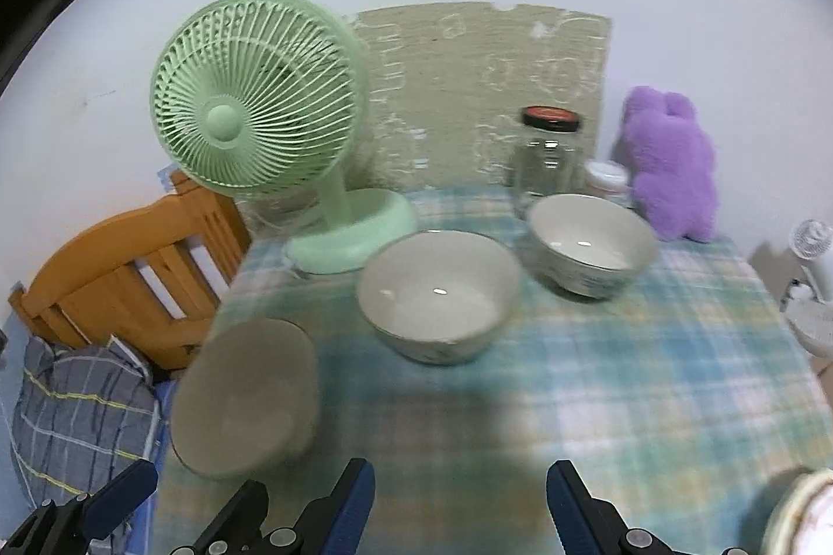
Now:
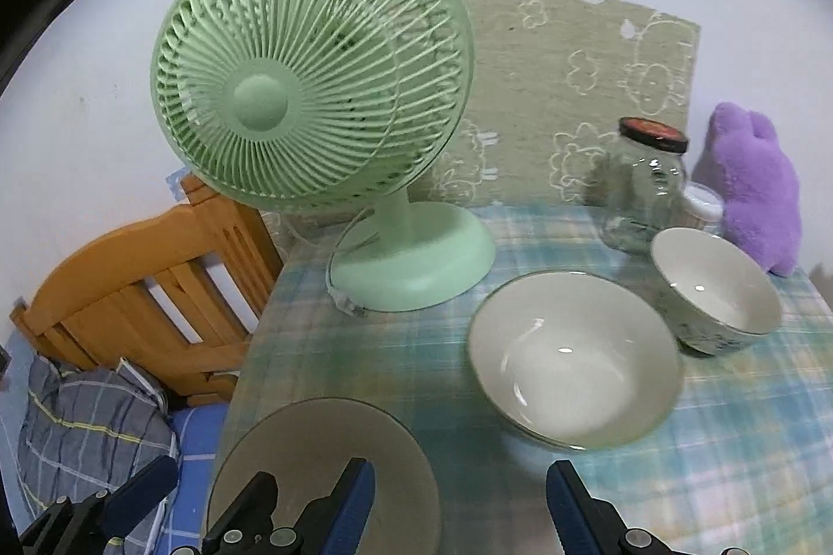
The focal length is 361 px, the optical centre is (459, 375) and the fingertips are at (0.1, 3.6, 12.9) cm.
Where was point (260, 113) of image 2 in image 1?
[224, 130]
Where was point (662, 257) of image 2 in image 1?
[543, 217]
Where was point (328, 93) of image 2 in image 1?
[268, 113]
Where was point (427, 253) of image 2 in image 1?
[360, 228]
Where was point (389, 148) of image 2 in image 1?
[310, 149]
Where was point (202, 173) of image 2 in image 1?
[187, 170]
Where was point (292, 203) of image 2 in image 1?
[250, 191]
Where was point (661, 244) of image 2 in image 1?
[545, 207]
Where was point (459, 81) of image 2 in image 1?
[355, 98]
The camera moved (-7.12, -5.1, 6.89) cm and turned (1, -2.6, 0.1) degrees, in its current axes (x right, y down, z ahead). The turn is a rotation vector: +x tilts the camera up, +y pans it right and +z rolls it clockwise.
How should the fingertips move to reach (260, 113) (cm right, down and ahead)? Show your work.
Same point in image 1: (224, 130)
Lens distortion: too large to triangulate
Estimated depth ≈ 13.0 cm
Right of the camera ≈ -10.5 cm
Down from the camera ≈ -13.8 cm
Offset = (right, down, depth) − fingertips = (-10.5, -13.8, 13.0) − (0.1, 3.6, 12.9) = (-10.6, -17.4, 0.1) cm
Would closing now pinch that exact spot? no
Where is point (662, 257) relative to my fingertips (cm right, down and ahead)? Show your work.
Same point in image 1: (543, 217)
Lens distortion: too large to triangulate
Estimated depth ≈ 24.8 cm
Right of the camera ≈ 16.4 cm
Down from the camera ≈ -9.6 cm
Offset = (right, down, depth) − fingertips = (16.4, -9.6, 24.8) − (0.1, 3.6, 12.9) = (16.3, -13.2, 11.9) cm
Would closing now pinch that exact spot? no
